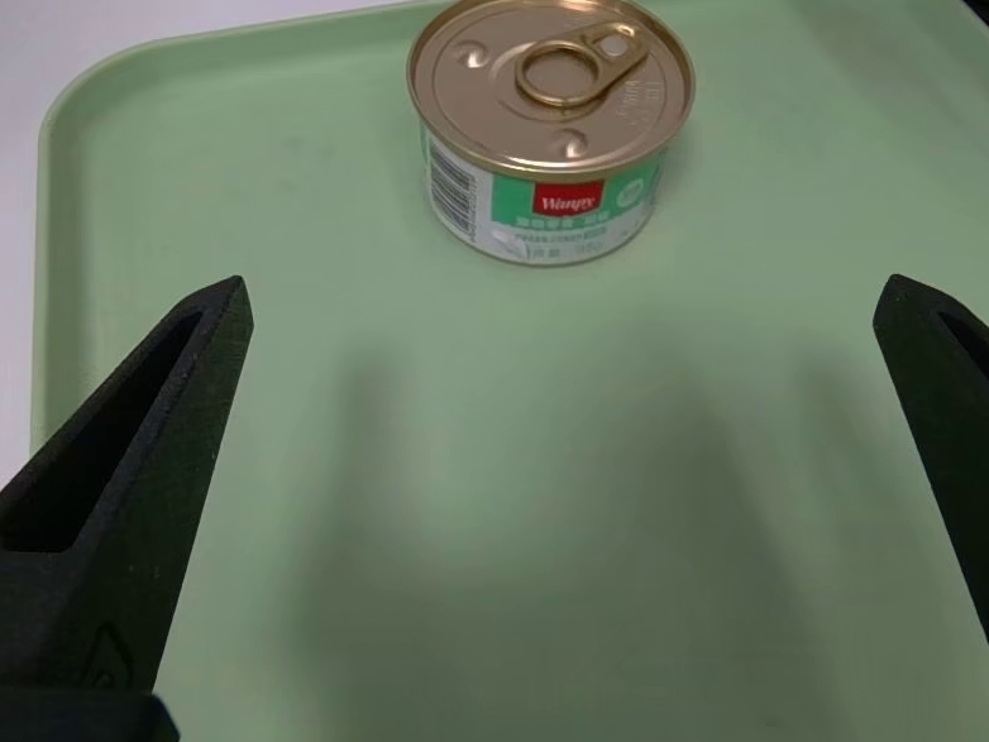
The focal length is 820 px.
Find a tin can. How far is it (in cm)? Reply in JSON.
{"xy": [553, 81], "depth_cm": 19.4}
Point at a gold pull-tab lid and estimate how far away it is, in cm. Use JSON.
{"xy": [610, 46], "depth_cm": 19.9}
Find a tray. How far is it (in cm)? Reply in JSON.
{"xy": [576, 558], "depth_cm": 16.6}
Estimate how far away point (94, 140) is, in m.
0.222
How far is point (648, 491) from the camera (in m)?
0.174
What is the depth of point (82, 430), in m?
0.087
